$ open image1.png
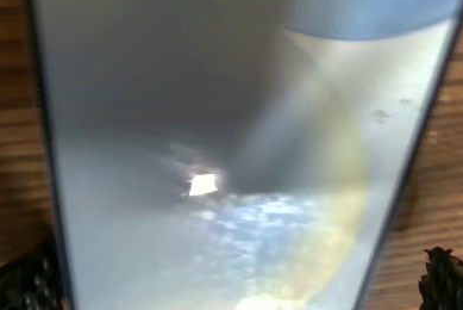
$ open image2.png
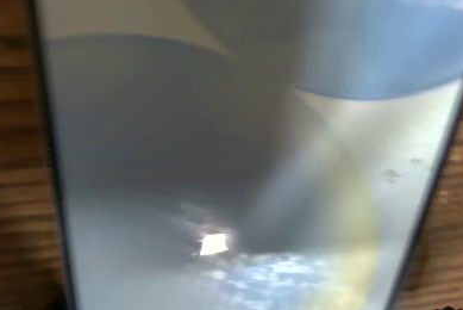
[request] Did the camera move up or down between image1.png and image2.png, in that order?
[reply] up
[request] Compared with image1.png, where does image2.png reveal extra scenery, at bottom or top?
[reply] top
